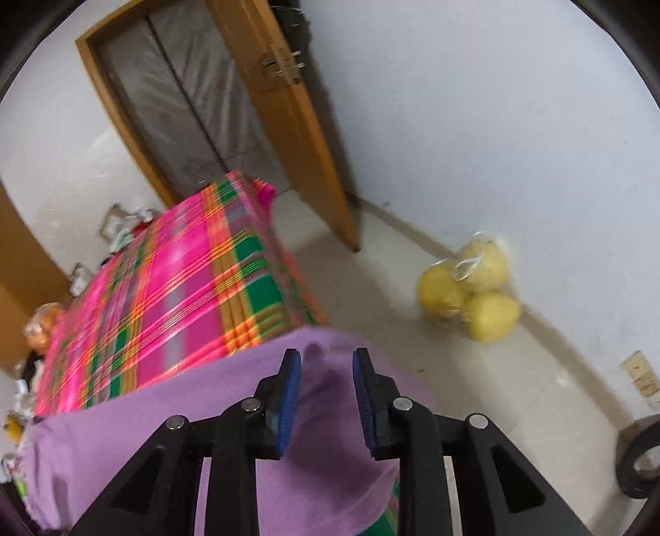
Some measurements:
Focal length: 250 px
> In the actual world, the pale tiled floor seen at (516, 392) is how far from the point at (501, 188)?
606 mm
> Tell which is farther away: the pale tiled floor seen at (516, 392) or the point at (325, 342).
The pale tiled floor seen at (516, 392)
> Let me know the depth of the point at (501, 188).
525 mm
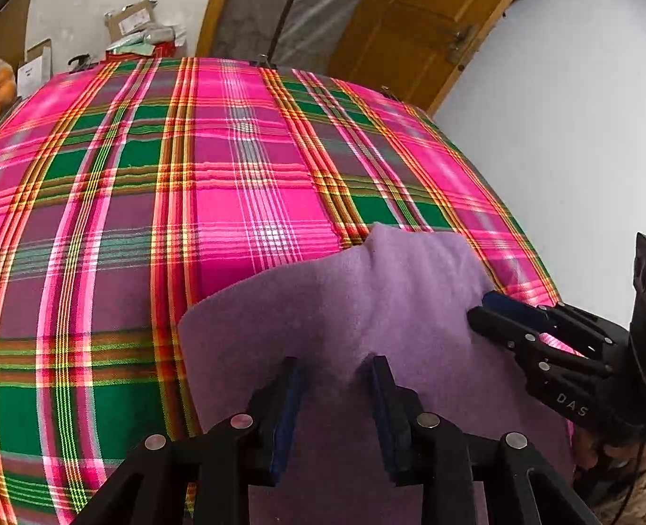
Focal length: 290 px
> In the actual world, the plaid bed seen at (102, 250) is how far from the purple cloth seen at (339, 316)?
148 mm
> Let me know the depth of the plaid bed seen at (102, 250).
142 mm
